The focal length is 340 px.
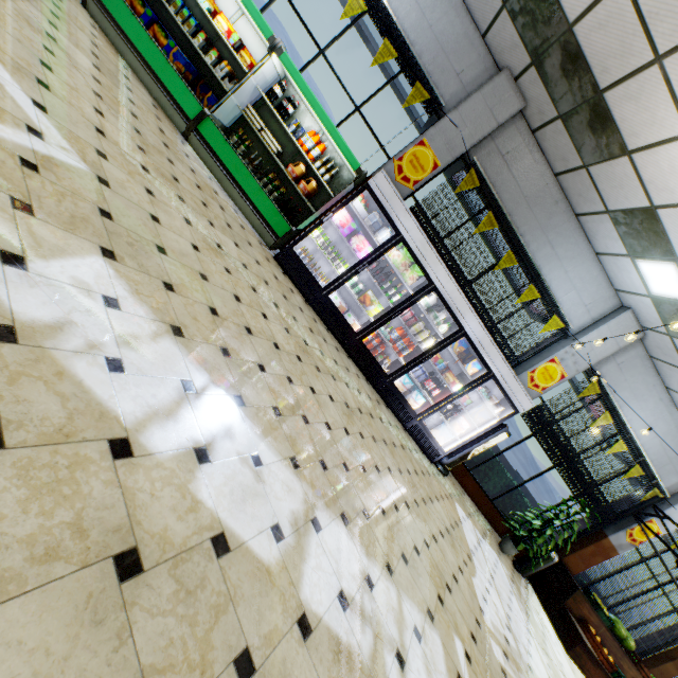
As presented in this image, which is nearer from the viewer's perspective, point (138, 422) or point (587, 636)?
point (138, 422)

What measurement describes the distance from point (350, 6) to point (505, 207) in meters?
4.31

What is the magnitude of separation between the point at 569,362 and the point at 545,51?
5506mm

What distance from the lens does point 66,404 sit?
4.40ft

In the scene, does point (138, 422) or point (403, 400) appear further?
point (403, 400)

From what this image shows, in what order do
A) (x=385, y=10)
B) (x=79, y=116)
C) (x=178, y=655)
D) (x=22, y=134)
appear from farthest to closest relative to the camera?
(x=385, y=10), (x=79, y=116), (x=22, y=134), (x=178, y=655)

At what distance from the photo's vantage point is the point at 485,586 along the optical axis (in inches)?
194

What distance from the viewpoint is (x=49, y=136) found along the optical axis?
2336mm

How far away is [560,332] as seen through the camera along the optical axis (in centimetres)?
755

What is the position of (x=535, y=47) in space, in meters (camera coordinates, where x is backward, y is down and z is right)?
(-4.95, -4.26, 2.87)

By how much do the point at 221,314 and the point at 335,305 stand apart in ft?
10.7

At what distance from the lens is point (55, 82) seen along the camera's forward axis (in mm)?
2893

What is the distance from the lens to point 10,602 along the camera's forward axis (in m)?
0.90

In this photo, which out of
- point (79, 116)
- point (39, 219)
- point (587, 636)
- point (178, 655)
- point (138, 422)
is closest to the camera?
point (178, 655)

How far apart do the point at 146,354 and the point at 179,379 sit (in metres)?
0.23

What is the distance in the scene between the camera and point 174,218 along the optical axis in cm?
330

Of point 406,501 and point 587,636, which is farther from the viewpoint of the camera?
point 587,636

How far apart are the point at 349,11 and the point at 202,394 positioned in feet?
22.2

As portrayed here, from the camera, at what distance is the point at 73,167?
2.36 metres

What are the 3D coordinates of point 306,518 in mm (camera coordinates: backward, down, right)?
(-2236, 1185, -213)

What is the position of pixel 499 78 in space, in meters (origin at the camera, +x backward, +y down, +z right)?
(-5.76, -4.42, 2.73)

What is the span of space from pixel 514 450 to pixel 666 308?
58.5 meters

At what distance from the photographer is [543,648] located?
18.7 ft
